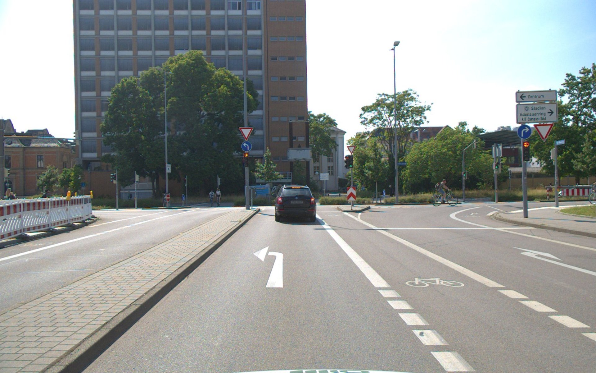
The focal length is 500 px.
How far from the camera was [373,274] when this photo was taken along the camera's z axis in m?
8.61

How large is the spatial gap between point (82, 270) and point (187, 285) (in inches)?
107

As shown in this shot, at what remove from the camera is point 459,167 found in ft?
186

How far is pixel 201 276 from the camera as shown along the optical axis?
827cm

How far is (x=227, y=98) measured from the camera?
67.8m

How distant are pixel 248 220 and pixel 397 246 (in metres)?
9.82

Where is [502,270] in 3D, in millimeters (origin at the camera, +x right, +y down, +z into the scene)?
(3581, 1487, 9008)

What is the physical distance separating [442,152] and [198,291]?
176 feet

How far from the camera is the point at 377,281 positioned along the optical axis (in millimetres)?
8069

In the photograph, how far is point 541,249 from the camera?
12.0 metres

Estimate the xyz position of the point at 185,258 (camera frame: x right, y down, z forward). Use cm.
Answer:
(-220, 134, 942)

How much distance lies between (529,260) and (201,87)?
61634 millimetres

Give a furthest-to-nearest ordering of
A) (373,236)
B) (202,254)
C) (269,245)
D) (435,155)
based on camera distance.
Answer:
1. (435,155)
2. (373,236)
3. (269,245)
4. (202,254)

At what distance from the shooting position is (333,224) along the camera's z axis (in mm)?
19678

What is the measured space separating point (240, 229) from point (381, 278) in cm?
916

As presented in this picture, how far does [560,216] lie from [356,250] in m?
13.0

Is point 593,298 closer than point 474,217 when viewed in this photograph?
Yes

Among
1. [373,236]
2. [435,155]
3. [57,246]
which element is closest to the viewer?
[57,246]

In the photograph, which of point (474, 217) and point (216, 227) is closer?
point (216, 227)

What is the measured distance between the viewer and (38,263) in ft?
34.2

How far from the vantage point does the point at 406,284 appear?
770 cm

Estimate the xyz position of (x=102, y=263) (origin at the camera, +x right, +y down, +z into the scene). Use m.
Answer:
(-3.87, 1.48, 9.70)
